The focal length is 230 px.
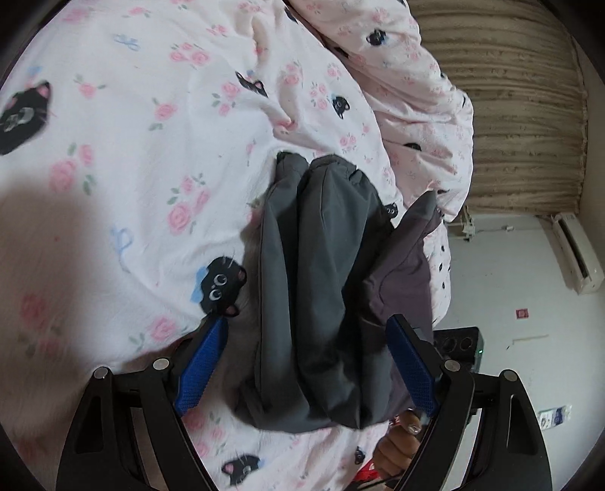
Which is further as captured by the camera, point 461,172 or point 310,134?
point 461,172

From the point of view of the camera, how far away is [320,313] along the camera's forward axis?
0.350 feet

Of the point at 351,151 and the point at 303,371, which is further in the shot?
the point at 351,151

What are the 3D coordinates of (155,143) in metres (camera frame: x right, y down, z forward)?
(-0.063, -0.048, 0.076)

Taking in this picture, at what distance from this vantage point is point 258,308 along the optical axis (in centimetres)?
11.8

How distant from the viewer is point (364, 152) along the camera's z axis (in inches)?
10.94

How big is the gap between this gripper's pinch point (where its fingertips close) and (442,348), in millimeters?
220

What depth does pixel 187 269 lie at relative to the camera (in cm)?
8.8

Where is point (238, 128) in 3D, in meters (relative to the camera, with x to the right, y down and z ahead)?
(-0.038, -0.076, 0.120)

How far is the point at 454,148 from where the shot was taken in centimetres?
31.5

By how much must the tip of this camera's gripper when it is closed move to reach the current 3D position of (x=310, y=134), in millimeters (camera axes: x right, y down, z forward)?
(6, -134, 41)

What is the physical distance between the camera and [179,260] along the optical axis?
0.085 m

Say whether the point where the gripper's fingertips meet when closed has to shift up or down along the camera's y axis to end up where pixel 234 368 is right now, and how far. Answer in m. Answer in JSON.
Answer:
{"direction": "down", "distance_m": 0.022}

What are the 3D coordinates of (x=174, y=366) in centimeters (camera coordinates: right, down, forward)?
(-4.7, 4.0, 6.8)

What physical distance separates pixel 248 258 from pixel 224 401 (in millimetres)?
75

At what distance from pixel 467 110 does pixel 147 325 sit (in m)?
0.587

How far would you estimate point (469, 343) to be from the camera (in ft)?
0.683

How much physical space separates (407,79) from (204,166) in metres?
0.318

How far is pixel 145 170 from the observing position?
7.3 cm

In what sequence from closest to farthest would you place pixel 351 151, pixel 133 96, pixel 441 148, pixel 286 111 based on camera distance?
pixel 133 96 < pixel 286 111 < pixel 351 151 < pixel 441 148

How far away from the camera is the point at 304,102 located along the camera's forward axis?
192mm

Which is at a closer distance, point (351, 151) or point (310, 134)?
point (310, 134)

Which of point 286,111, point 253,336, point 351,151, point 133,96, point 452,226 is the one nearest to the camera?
point 133,96

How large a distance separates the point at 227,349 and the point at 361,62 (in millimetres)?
369

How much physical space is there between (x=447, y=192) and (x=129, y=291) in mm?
475

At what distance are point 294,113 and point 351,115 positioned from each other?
0.140 meters

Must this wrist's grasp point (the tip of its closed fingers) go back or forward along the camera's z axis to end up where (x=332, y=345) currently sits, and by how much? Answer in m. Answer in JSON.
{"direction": "back", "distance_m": 0.026}
